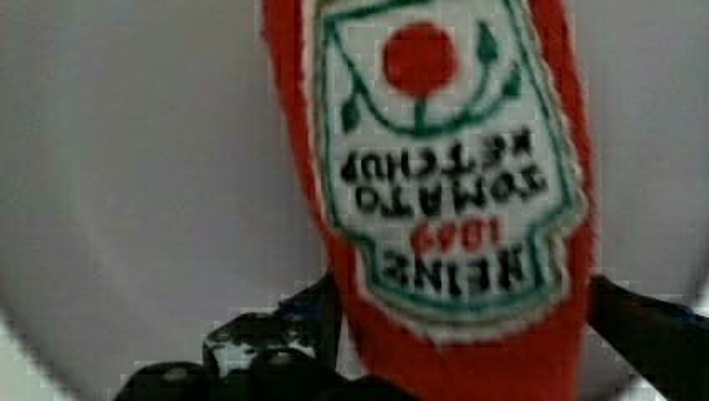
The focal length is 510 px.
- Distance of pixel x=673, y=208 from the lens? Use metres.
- I'd estimate 0.169 m.
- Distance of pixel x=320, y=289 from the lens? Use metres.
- Maybe 0.139 m.
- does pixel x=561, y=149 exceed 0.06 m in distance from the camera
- Yes.
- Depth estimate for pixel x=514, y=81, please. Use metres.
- It's 0.129 m away.
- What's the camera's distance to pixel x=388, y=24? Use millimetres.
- Close to 129 mm.
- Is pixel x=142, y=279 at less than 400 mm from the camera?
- Yes.
